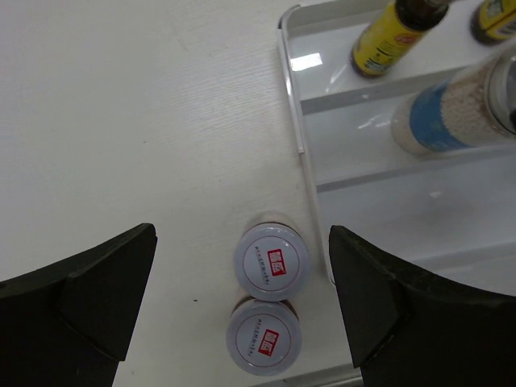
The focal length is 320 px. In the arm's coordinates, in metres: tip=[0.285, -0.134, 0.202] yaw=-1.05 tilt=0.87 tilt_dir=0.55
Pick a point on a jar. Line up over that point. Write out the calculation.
Jar: pixel (271, 260)
Going straight down, the gripper lands at: (253, 210)
Gap right in the picture ≈ 0.017 m
Gap up in the picture ≈ -0.034 m
Picture right, in the arm's axes = (cos(yaw), sin(yaw)) = (cos(-1.05), sin(-1.05)) = (0.498, -0.867)
Picture up, in the arm's axes = (-sin(yaw), cos(yaw)) = (0.867, 0.498)
Move = gap right × picture right + gap up × picture up = 0.017 × (0.498, -0.867) + (-0.034) × (0.867, 0.498) = (-0.021, -0.032) m
New position = tip + move = (0.285, -0.134) + (-0.021, -0.032) = (0.264, -0.166) m
Length of the move = √((-0.021)² + (-0.032)²) = 0.038 m
Already lined up (within 0.02 m)? 0.038 ≥ 0.02, so no
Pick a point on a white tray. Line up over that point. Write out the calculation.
White tray: pixel (441, 213)
Going straight down, the gripper lands at: (253, 210)
Gap right in the picture ≈ 0.195 m
Gap up in the picture ≈ -0.001 m
Picture right, in the arm's axes = (cos(yaw), sin(yaw)) = (cos(-1.05), sin(-1.05)) = (0.498, -0.867)
Picture up, in the arm's axes = (-sin(yaw), cos(yaw)) = (0.867, 0.498)
Move = gap right × picture right + gap up × picture up = 0.195 × (0.498, -0.867) + (-0.001) × (0.867, 0.498) = (0.096, -0.170) m
New position = tip + move = (0.285, -0.134) + (0.096, -0.170) = (0.381, -0.304) m
Length of the move = √(0.096² + (-0.170)²) = 0.195 m
Already lined up (within 0.02 m)? 0.195 ≥ 0.02, so no
